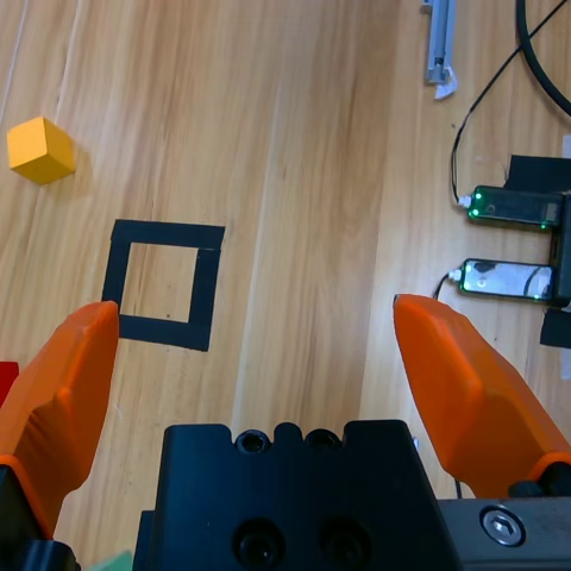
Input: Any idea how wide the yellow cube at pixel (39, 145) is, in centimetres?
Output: 5.9 centimetres wide.
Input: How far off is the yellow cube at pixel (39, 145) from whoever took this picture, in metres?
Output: The camera is 0.399 metres from the yellow cube at pixel (39, 145).
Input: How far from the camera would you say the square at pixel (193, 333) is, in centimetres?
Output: Maybe 37.4 centimetres.
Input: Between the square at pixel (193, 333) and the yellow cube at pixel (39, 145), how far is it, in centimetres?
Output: Best guess: 20.9 centimetres.
